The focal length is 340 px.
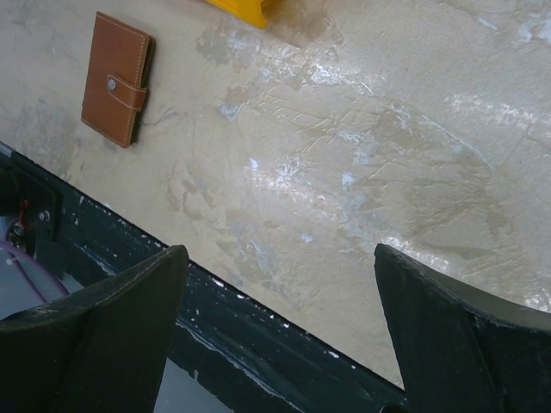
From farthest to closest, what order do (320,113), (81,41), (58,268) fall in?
(58,268), (81,41), (320,113)

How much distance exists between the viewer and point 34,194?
0.428 m

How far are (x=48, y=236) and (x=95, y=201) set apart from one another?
10.7 cm

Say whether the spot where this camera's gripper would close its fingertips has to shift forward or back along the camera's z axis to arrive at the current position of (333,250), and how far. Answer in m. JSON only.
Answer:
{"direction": "forward", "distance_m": 0.090}

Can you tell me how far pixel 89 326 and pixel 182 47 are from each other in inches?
10.46

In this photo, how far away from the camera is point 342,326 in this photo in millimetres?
246

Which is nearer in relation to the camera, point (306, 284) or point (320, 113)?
point (320, 113)

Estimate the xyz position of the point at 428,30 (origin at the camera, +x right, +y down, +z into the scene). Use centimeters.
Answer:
(8.2, -10.2, 18.8)

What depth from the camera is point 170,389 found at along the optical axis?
35.1 centimetres

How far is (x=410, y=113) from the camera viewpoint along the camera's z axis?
20.0 centimetres

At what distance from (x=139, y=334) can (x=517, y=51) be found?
8.36 inches

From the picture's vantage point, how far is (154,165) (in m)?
0.320

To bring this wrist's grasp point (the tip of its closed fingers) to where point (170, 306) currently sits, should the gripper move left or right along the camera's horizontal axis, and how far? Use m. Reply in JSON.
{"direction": "left", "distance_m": 0.041}

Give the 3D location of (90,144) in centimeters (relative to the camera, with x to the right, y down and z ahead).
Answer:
(-20.9, -7.3, 36.7)

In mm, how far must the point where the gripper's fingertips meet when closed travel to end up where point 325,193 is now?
97

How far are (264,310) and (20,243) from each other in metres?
0.410

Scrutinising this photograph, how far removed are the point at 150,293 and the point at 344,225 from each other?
15.2 centimetres

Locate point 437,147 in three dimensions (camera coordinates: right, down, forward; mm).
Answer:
(90, -37, 196)

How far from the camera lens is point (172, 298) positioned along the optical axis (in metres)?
0.129

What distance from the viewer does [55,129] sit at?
0.397 metres

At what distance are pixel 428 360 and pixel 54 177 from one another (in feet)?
1.518

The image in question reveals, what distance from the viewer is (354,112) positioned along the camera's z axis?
21.7 cm

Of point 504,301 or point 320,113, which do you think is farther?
point 320,113

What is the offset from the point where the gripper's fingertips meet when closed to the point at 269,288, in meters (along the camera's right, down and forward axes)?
(-0.009, 0.044, 0.125)

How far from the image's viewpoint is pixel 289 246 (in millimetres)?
258

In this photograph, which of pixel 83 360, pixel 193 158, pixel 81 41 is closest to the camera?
pixel 83 360

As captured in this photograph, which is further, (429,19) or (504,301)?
(429,19)
